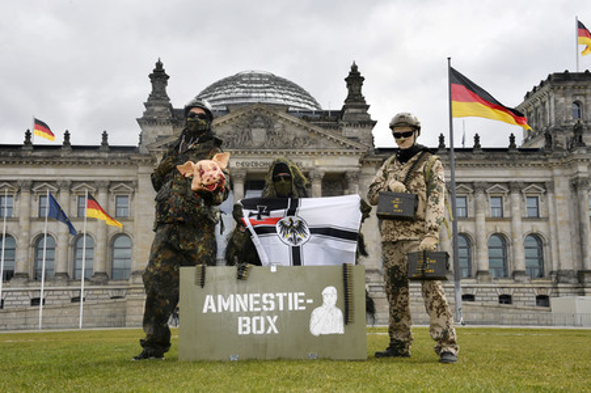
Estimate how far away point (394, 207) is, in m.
5.69
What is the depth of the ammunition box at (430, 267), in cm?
579.2
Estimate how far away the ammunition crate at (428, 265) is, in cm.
579.2
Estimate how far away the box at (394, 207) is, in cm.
576.1
